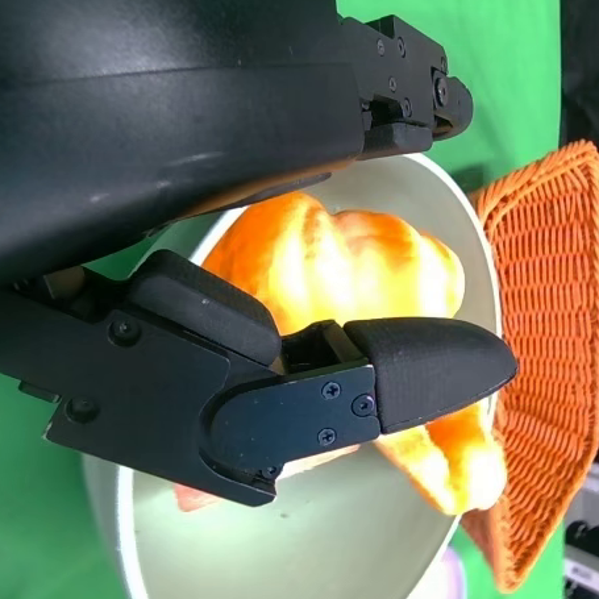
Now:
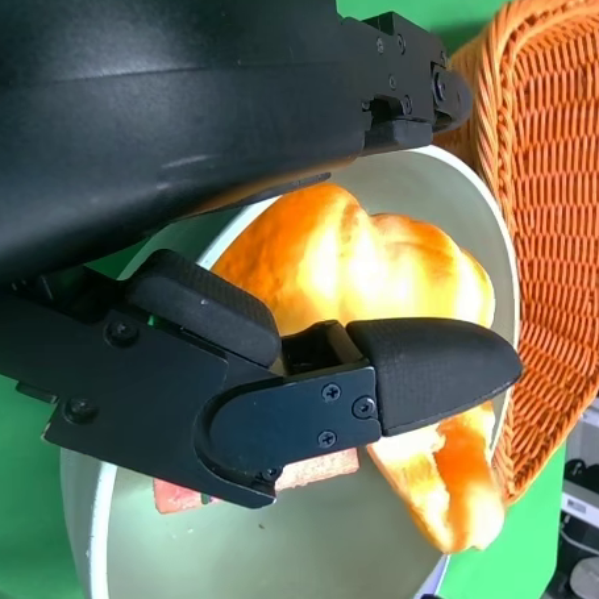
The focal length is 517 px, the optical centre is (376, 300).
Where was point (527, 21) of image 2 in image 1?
[500, 200]
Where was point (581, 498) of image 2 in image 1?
[585, 564]
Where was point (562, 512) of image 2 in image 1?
[568, 579]
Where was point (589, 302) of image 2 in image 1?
[571, 393]
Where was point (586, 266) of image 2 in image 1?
[566, 363]
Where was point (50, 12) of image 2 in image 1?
on the gripper
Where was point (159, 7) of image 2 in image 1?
on the gripper
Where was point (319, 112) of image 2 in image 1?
on the gripper
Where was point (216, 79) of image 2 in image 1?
on the gripper
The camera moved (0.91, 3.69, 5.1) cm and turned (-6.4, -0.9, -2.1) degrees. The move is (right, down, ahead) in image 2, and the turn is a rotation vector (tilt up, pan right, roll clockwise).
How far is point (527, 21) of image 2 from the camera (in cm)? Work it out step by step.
In image 1: (500, 200)
Lens distortion: small
Without the rotation = (500, 200) rotated by (6.4, 0.9, 2.1) degrees = (517, 143)
Disparity in y = 143 − 21 = 122 px
Pixels from centre = 143 − 300 = -157 px
Depth = (focal length × move down − pixels from centre × move ahead) / disparity = (517 × 3.69 − (-157) × 5.1) / 122 = (1907.73 − (-800.7)) / 122 = 2708.43 / 122 = 22.2 cm
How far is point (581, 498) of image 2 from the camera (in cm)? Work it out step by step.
In image 1: (585, 564)
Lens distortion: small
Without the rotation = (585, 564) rotated by (6.4, 0.9, 2.1) degrees = (576, 503)
Disparity in x = 576 − 581 = -5 px, too small to triangulate
Depth by eye ≈ 131.9 cm
